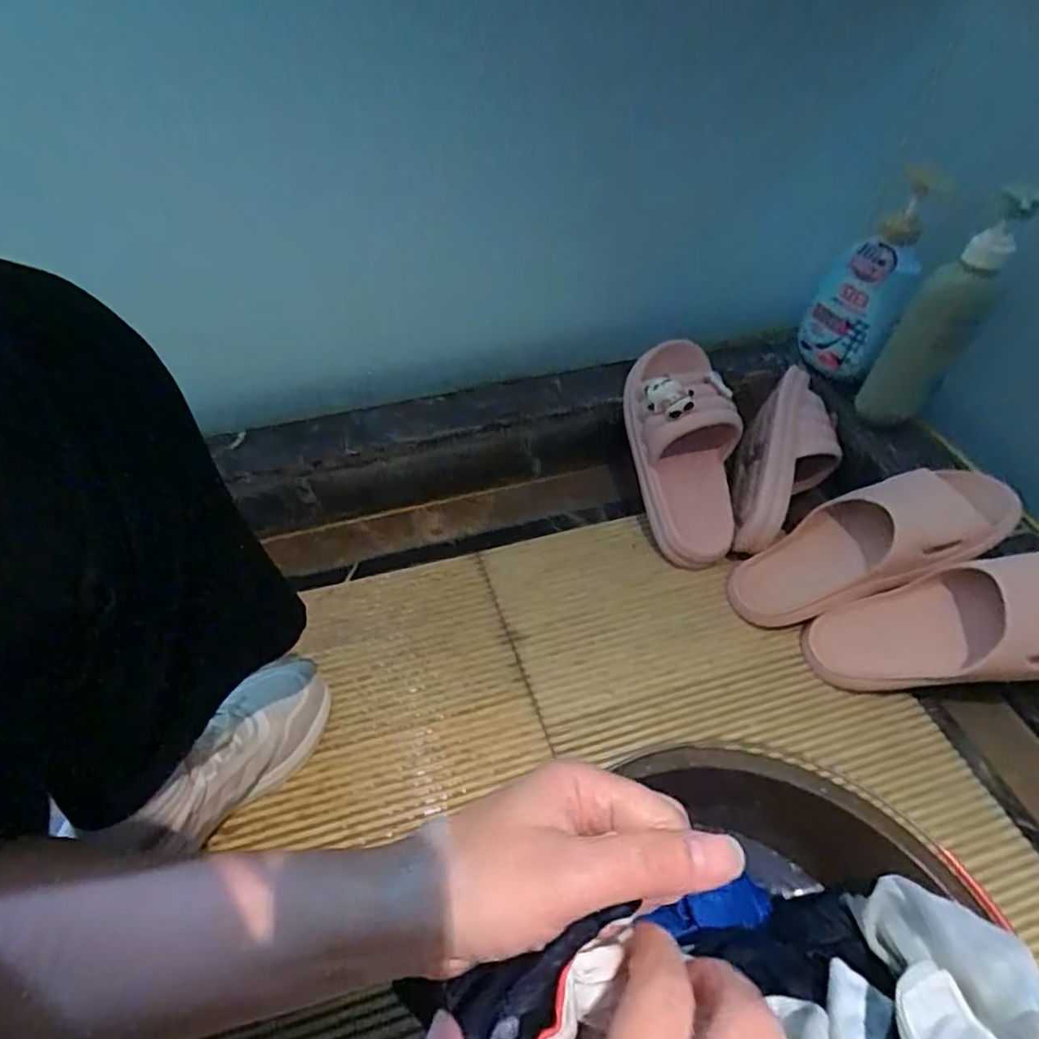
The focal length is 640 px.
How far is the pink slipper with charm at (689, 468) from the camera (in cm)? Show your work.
Edges: (665, 341), (717, 562)
True size parallel to the image plane ≈ 24.4 cm
Size in pixels = √((717 - 665)² + (562 - 341)²) = 227 px
Distance from the camera = focal length × true size / size in pixels = 640 × 24.4 / 227 = 68.8 cm
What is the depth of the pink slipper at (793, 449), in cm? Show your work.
Edges: (830, 414), (732, 551)
True size parallel to the image plane ≈ 18.8 cm
Size in pixels = √((830 - 732)² + (551 - 414)²) = 168 px
Distance from the camera = focal length × true size / size in pixels = 640 × 18.8 / 168 = 71.6 cm
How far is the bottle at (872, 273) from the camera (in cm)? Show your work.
Edges: (934, 171), (817, 373)
True size parallel to the image plane ≈ 25.4 cm
Size in pixels = √((934 - 817)² + (373 - 171)²) = 233 px
Distance from the camera = focal length × true size / size in pixels = 640 × 25.4 / 233 = 69.8 cm
